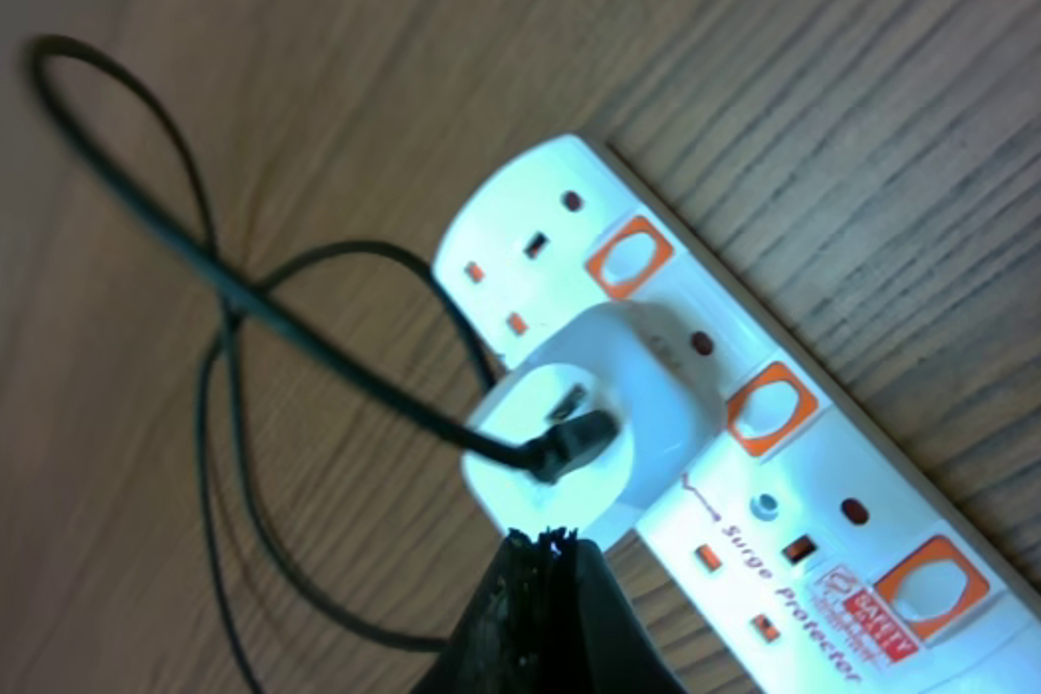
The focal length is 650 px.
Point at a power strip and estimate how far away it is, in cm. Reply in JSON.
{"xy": [853, 587], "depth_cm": 15.6}
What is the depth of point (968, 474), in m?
0.163
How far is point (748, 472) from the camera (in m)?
0.167
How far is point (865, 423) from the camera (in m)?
0.166
